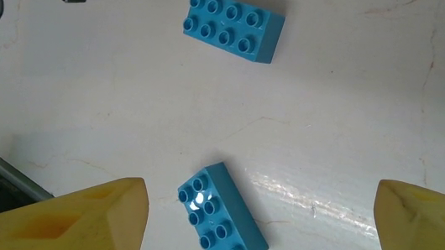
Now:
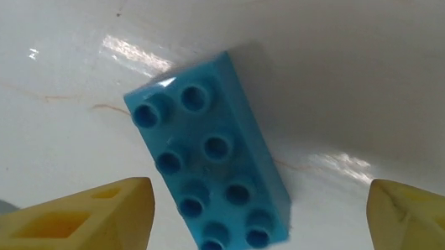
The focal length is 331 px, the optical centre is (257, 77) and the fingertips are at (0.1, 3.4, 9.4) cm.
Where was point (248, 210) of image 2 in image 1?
[230, 243]
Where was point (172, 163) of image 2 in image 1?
[195, 219]
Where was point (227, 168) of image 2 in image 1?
[214, 217]
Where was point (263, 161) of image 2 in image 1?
[237, 214]
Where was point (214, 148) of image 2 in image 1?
[208, 207]
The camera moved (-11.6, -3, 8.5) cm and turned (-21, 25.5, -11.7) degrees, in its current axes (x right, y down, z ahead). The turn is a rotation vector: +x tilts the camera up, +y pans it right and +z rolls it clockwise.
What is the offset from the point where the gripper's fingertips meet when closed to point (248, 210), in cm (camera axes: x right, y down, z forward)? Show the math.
Same point in image 1: (230, 243)
Lens distortion: small
Without the rotation = (230, 243) rotated by (21, -25.5, 11.7) degrees = (52, 98)
Shift in x = 52 - 248 = -196 px
Pixels from centre = 52 - 257 = -205 px
Depth = (focal length * move right - pixels from centre * move ahead) / shift = (331 * (-11.6) - (-205) * 8.5) / (-196) = (-3839.6 - (-1742.5)) / (-196) = -2097.1 / (-196) = 10.7 cm
Right of the camera = (x - centre x) * depth / focal length = (248 - 257) * 10.7 / 331 = -0.3 cm
Down from the camera = (y - centre y) * depth / focal length = (210 - 77) * 10.7 / 331 = 4.3 cm
From the fingertips = (right, down, depth) - fingertips = (-0.3, 4.3, 10.7) - (0.1, 3.4, 9.4) = (-0.4, 0.9, 1.3) cm
Is that point where the fingertips would close? maybe
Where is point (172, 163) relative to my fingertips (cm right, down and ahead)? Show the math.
Same point in image 1: (195, 219)
Lens distortion: small
Without the rotation = (195, 219) rotated by (21, -25.5, 11.7) degrees = (8, 71)
Shift in x = 8 - 172 = -164 px
Pixels from centre = 8 - 257 = -249 px
Depth = (focal length * move right - pixels from centre * move ahead) / shift = (331 * (-11.6) - (-249) * 8.5) / (-164) = (-3839.6 - (-2116.5)) / (-164) = -1723.1 / (-164) = 10.5 cm
Right of the camera = (x - centre x) * depth / focal length = (172 - 257) * 10.5 / 331 = -2.7 cm
Down from the camera = (y - centre y) * depth / focal length = (163 - 77) * 10.5 / 331 = 2.7 cm
From the fingertips = (right, down, depth) - fingertips = (-2.7, 2.7, 10.5) - (0.1, 3.4, 9.4) = (-2.8, -0.7, 1.1) cm
Is that point where the fingertips would close? maybe
